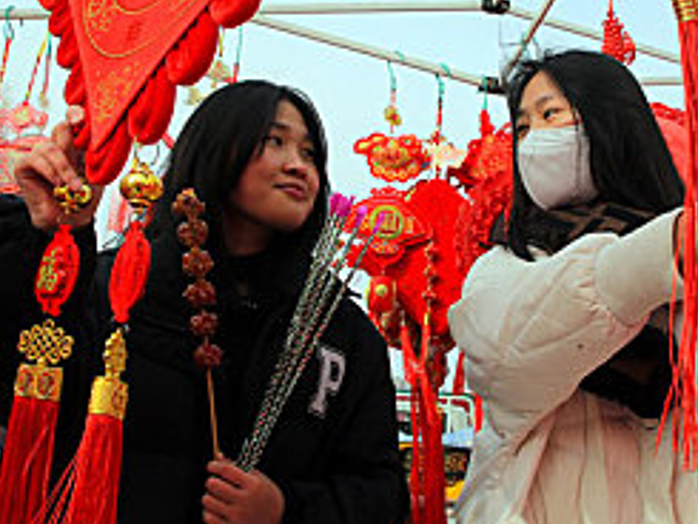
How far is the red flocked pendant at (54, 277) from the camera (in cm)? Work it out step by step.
Opposite edges: (69, 227), (44, 315)
True size ≈ 11.5 cm
Apparent size = √((69 - 44)² + (315 - 227)²) = 91 px
Focal length ≈ 960 px
Depth = focal length × true size / apparent size = 960 × 11.5 / 91 = 121.3 cm
